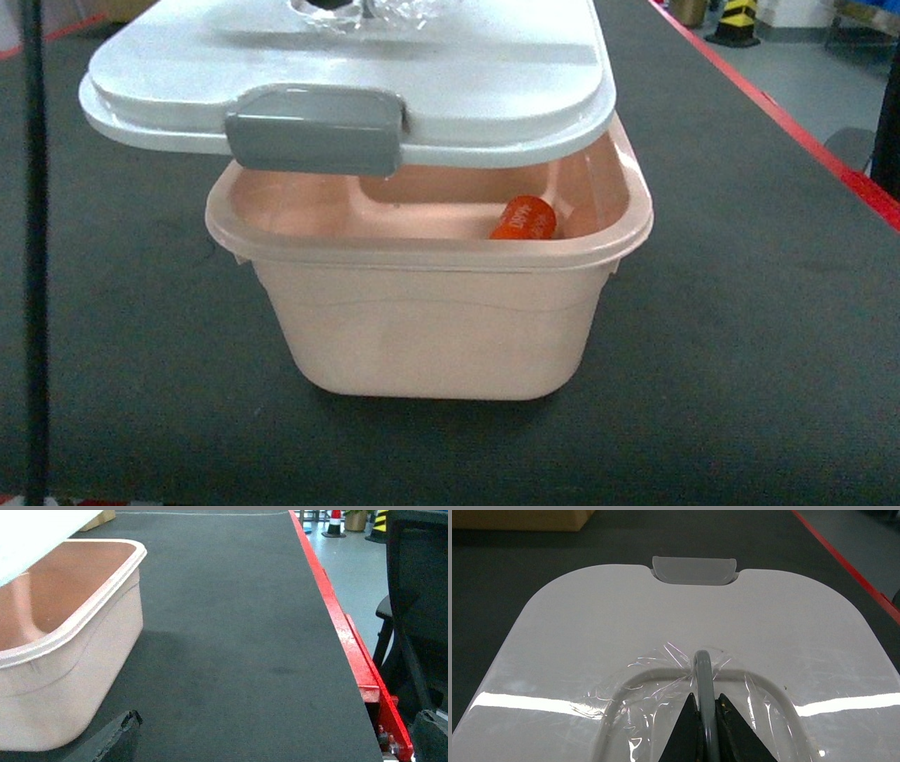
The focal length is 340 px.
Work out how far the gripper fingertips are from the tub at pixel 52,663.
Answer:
Around 259 millimetres to the tub at pixel 52,663.
